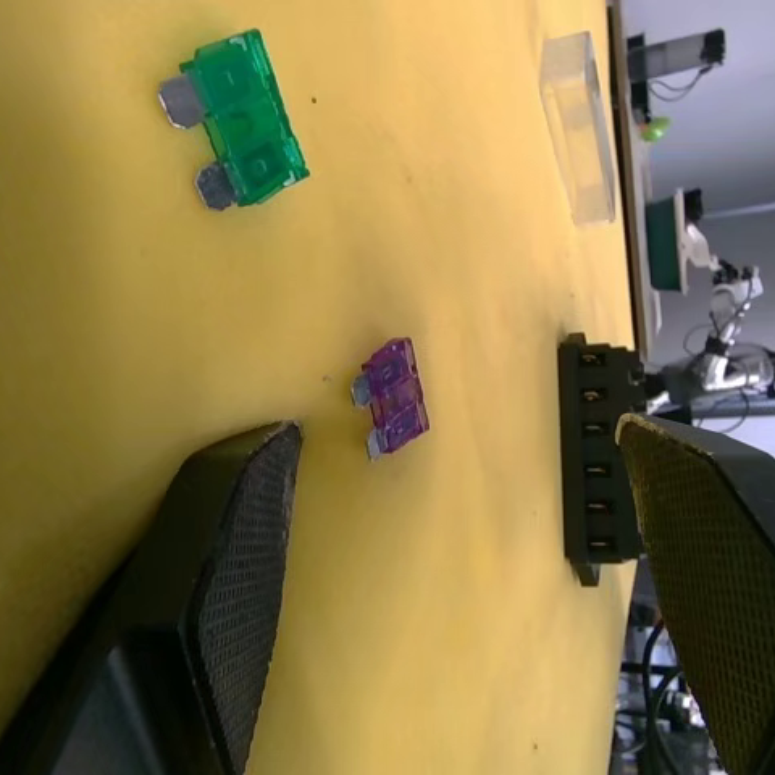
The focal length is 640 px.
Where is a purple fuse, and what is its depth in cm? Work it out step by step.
Position in the image: (389, 388)
Opposite edges: (377, 350), (399, 448)
Apparent size = sqrt((399 - 377)^2 + (448 - 350)^2) = 100 px
Physical size: about 1.8 cm
Depth = focal length * physical size / apparent size = 640 * 1.8 / 100 = 11.5 cm
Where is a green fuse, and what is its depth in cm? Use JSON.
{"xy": [228, 92], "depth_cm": 7.7}
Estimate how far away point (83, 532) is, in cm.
6.1
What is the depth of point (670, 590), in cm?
7.9
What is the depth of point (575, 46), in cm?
27.7
